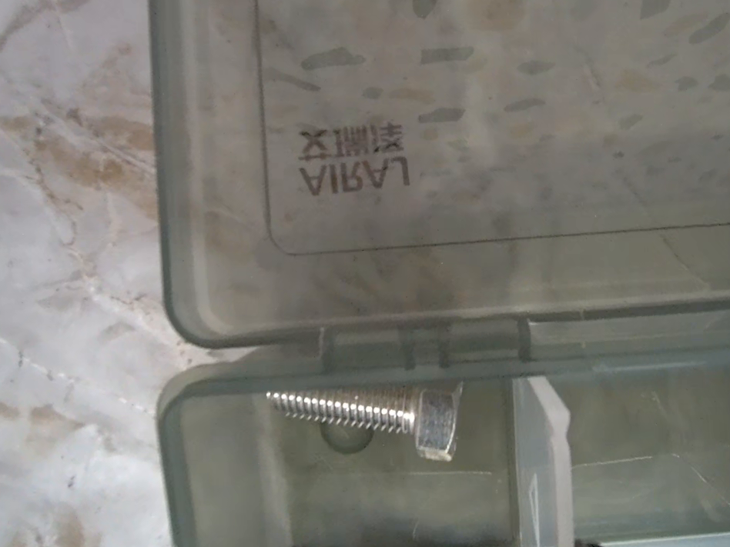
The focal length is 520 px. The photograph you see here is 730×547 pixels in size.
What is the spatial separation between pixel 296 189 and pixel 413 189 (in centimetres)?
3.2

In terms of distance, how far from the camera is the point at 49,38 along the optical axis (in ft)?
0.513

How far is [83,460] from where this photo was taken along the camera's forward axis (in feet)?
0.546

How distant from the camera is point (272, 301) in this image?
15.3 cm

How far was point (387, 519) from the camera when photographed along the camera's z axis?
0.503ft

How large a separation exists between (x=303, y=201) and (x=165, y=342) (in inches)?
2.17

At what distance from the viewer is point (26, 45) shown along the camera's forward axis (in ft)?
0.517

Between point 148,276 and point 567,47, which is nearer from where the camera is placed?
point 567,47

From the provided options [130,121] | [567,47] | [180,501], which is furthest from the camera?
[130,121]

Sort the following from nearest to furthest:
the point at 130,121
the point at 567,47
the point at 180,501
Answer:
the point at 180,501 < the point at 567,47 < the point at 130,121

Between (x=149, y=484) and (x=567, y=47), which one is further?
(x=149, y=484)

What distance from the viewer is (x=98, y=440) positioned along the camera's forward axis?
165mm

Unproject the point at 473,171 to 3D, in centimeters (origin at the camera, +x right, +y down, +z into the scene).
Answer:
(3.1, -2.6, 14.1)

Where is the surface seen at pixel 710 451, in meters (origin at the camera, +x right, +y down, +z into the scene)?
(0.101, 0.049, 0.137)

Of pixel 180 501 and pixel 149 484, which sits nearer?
pixel 180 501

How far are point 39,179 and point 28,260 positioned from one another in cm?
2.1

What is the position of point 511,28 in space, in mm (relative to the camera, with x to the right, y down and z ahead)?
(40, -61, 137)

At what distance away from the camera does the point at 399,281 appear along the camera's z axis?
147 mm

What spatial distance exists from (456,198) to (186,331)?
84 millimetres

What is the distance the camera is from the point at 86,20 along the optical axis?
15.4 centimetres

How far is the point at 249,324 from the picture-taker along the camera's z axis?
0.155 metres

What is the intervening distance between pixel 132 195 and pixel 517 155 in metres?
0.107

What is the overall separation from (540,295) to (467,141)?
0.148ft
